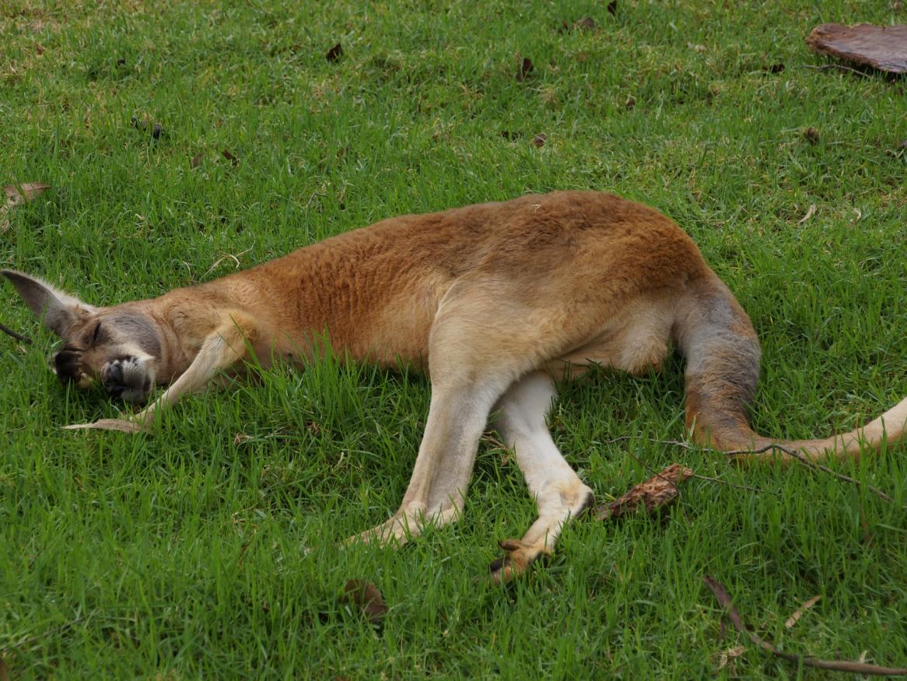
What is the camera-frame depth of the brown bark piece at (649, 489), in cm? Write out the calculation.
Edges: (599, 520), (689, 469)
Actual size parallel to the image plane ~ 37.5 cm
Size in pixels = sqrt((689 - 599)**2 + (520 - 469)**2) = 103 px
Focal length ~ 1990 px
Distance = focal length * actual size / size in pixels = 1990 * 37.5 / 103 = 724.5 cm
